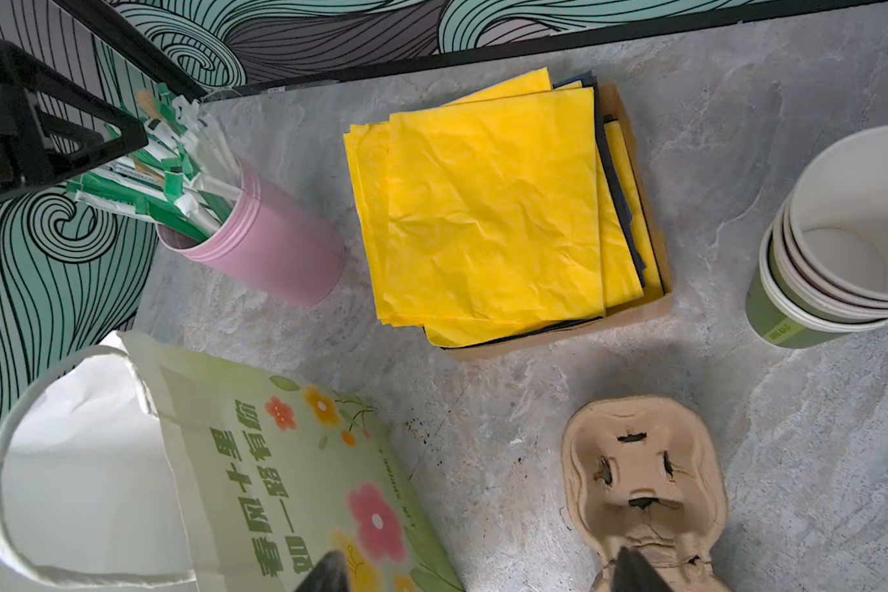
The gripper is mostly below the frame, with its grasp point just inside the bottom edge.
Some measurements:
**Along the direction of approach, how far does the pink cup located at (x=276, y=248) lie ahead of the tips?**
approximately 36.7cm

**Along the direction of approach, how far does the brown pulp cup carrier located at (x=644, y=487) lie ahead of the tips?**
approximately 19.3cm

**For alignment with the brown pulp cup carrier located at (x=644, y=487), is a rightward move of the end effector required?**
yep

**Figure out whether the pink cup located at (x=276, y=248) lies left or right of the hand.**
left

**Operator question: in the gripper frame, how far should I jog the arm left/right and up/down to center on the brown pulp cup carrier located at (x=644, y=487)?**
right 13.4cm, down 17.5cm

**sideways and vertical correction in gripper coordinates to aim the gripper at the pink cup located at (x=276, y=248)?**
left 19.8cm, down 4.6cm

